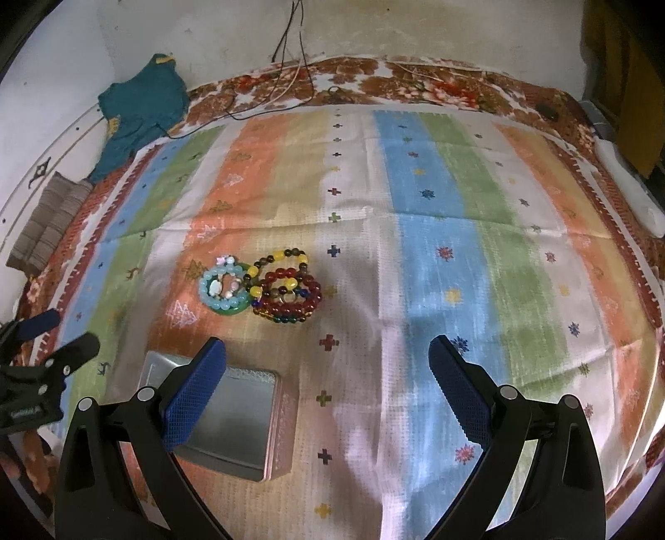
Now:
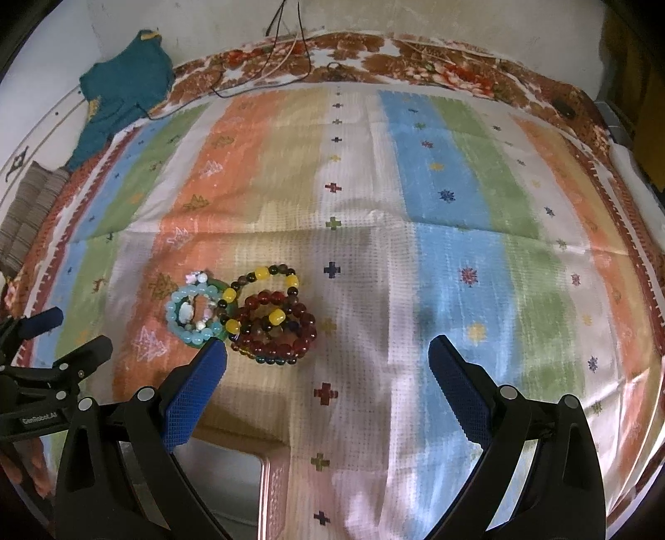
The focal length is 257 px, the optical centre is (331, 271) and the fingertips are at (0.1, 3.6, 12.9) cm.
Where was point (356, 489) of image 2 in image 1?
[354, 423]
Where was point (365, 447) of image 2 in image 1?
[361, 384]
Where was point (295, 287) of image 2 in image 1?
[305, 262]
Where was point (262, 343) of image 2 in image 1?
[278, 305]
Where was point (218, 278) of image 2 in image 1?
[242, 261]
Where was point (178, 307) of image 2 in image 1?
[209, 283]
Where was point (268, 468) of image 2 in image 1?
[279, 386]
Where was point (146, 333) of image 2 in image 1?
[179, 306]
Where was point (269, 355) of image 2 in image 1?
[284, 314]
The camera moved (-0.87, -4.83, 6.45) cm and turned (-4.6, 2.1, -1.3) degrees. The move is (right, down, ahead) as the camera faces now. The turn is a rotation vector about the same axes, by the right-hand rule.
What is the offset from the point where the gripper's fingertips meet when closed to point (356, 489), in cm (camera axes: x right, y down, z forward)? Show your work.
Match in image 1: (354, 423)
Lens distortion: too large to triangulate
Depth ~ 14.2 cm
Right of the camera ~ 1.9 cm
Down from the camera ~ 16.7 cm
Offset = (right, down, depth) - fingertips = (1.9, 16.7, 14.2) - (0.1, 3.6, 12.9) = (1.8, 13.1, 1.3) cm
Between the fingers? no
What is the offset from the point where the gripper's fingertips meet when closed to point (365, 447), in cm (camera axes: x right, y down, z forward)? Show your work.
Match in image 1: (361, 384)
Lens distortion: too large to triangulate
Depth ~ 16.2 cm
Right of the camera ~ 2.6 cm
Down from the camera ~ 13.6 cm
Offset = (right, down, depth) - fingertips = (2.6, 13.6, 16.2) - (0.1, 3.6, 12.9) = (2.5, 10.0, 3.3) cm
Between the fingers? no
